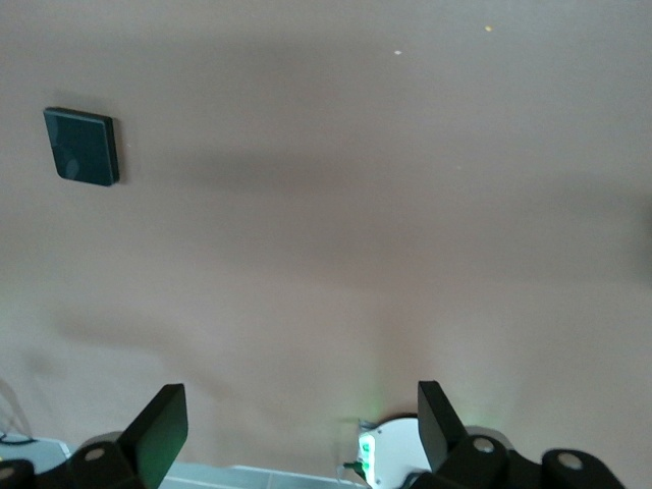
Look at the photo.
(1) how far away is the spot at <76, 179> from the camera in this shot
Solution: 48.2 cm.
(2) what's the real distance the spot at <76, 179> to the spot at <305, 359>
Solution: 40.1 cm.
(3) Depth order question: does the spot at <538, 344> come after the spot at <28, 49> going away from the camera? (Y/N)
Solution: Y.
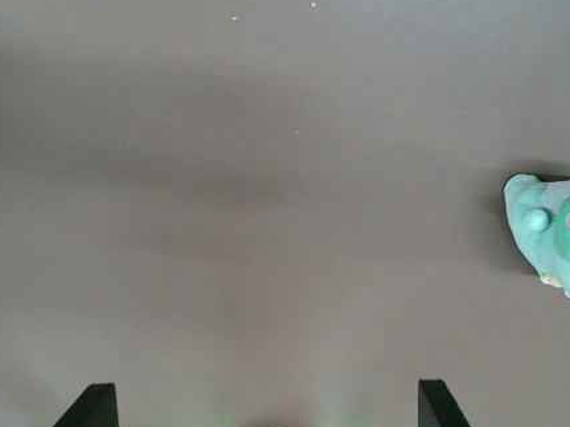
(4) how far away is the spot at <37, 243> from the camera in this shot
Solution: 64.8 cm.
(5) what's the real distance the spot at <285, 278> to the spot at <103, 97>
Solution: 29.9 cm.
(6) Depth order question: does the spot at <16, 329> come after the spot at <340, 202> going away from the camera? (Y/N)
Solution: Y.
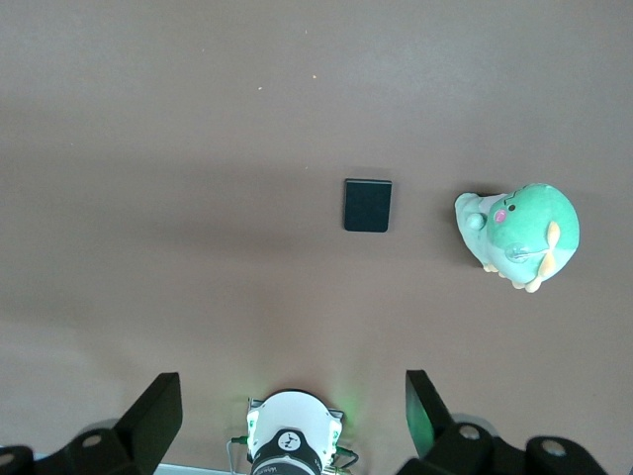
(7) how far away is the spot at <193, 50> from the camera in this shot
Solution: 56.3 cm.
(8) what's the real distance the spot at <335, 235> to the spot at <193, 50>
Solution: 35.5 cm.
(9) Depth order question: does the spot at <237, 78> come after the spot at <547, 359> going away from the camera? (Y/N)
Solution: N.
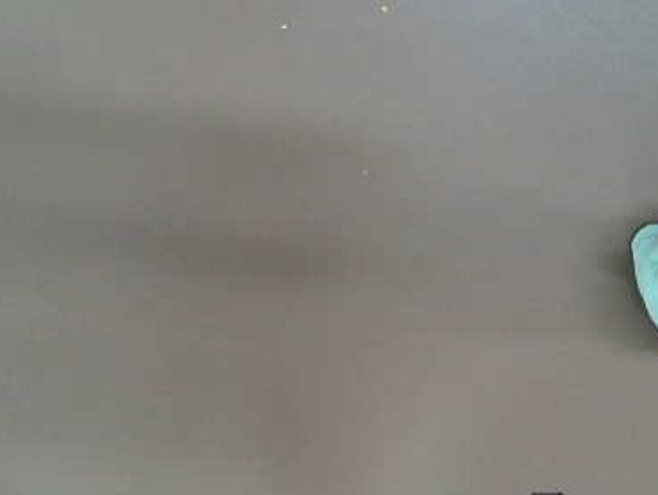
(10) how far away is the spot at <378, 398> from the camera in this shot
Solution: 65.9 cm.
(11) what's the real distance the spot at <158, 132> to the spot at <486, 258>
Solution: 30.9 cm.
